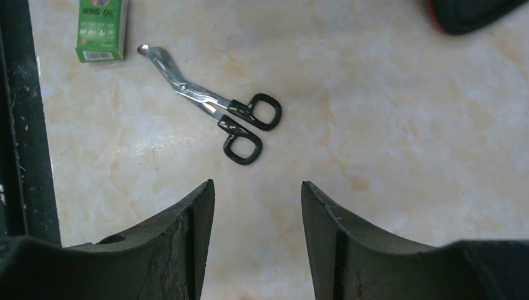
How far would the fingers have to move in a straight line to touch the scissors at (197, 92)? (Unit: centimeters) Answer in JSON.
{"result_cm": 13.9}
